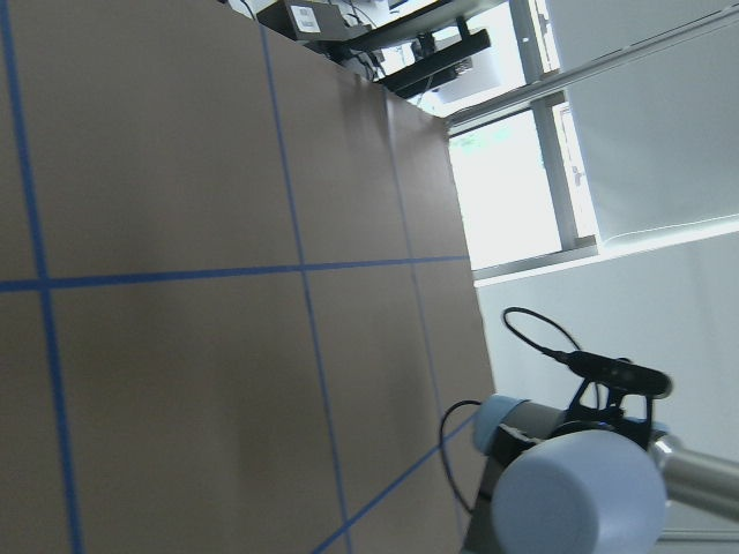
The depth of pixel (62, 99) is 529 millimetres.
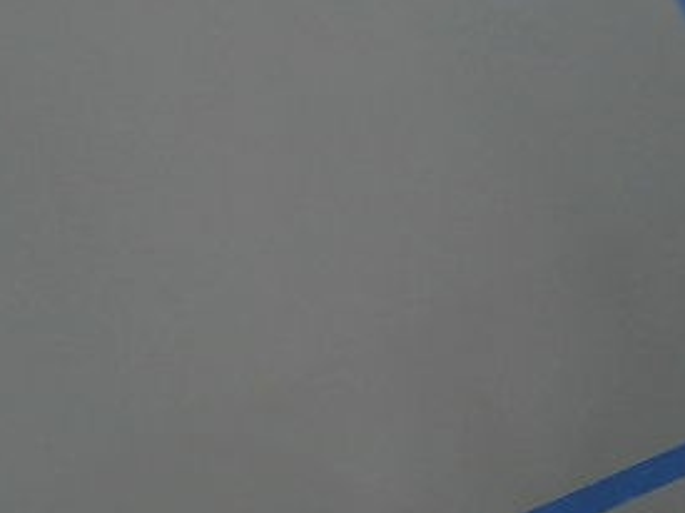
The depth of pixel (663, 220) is 400 millimetres.
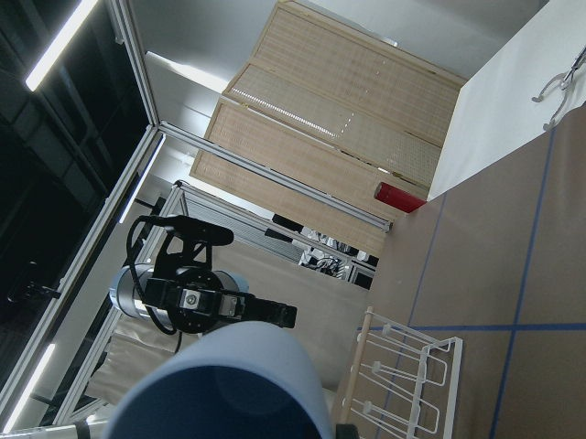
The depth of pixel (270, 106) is 2095 millimetres.
